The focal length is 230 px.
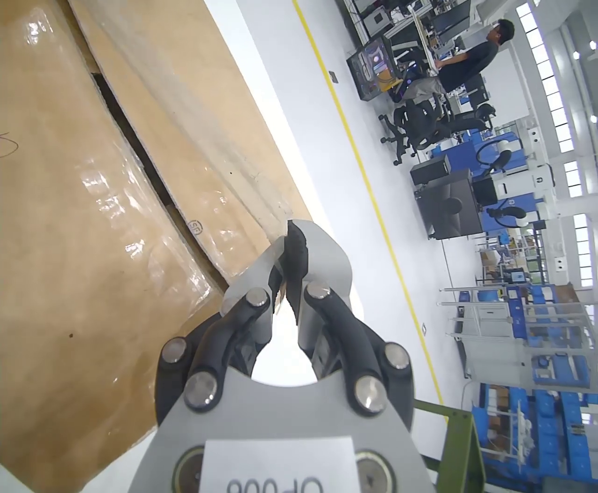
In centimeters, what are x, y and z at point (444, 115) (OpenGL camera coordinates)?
(178.5, 143.8, -245.2)

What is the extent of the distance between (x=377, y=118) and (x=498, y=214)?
209.3cm

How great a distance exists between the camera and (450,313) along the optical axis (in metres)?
3.513

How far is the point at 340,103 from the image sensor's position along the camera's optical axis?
2029 millimetres

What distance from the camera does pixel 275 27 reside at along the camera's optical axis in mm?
1560

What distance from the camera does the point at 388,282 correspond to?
211.0 centimetres

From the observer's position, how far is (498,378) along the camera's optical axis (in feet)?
11.300

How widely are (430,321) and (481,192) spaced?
1.884 meters

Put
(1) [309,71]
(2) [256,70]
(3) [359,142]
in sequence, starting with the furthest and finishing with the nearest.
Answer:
(3) [359,142] → (1) [309,71] → (2) [256,70]

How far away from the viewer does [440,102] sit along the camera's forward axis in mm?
2418

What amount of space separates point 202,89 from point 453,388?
4.554 meters

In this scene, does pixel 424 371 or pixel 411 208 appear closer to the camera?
pixel 424 371

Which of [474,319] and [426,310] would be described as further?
[474,319]

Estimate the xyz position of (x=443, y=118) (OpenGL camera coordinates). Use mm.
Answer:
(1762, 1391, -2440)

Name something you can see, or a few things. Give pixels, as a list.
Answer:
- tape (273, 210)

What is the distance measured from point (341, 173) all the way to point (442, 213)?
2146mm

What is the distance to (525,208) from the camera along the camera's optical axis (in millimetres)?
2831

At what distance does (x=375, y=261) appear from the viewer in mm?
1980
